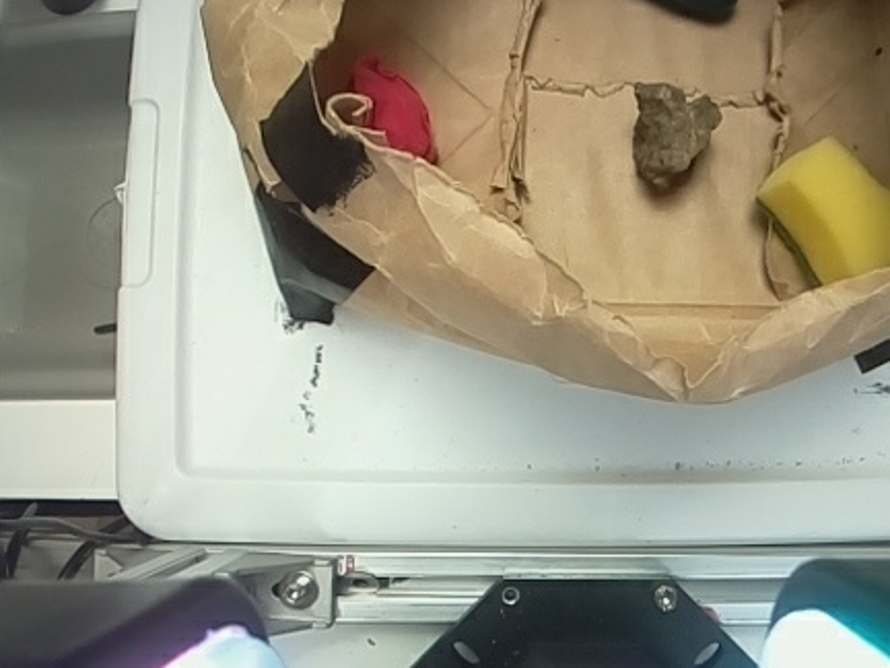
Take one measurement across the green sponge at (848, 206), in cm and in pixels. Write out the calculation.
Physical size: about 3.6 cm
Edge pixels: (796, 246), (880, 183)
Size in pixels = sqrt((880 - 796)^2 + (246 - 183)^2) = 105 px
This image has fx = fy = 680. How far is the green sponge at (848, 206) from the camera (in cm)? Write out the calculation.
Depth = focal length * physical size / size in pixels = 680 * 3.6 / 105 = 23.3 cm
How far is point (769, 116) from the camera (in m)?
0.277
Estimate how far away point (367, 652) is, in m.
0.284
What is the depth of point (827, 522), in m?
0.269
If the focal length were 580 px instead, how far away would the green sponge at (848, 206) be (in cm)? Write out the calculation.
Depth = focal length * physical size / size in pixels = 580 * 3.6 / 105 = 19.9 cm
